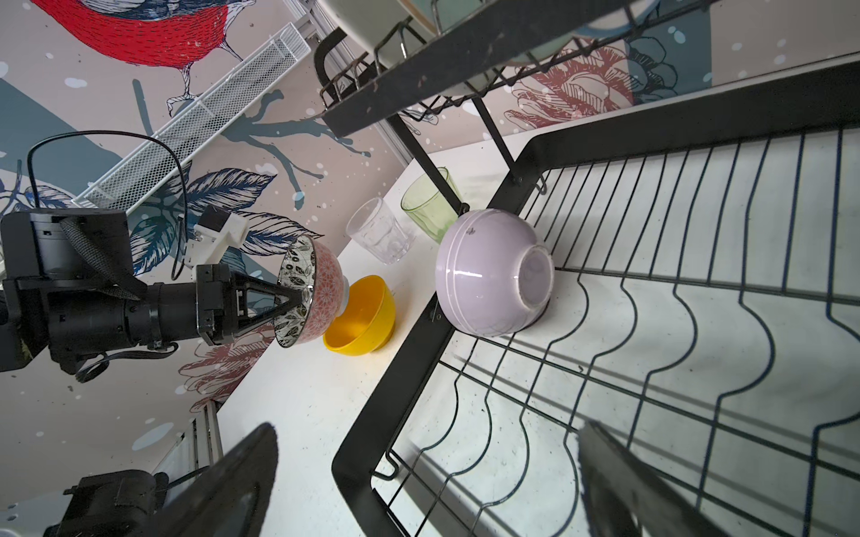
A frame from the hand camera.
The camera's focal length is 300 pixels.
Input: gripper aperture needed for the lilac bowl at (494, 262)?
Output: 9.9 cm.
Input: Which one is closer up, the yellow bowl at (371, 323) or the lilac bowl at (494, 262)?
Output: The lilac bowl.
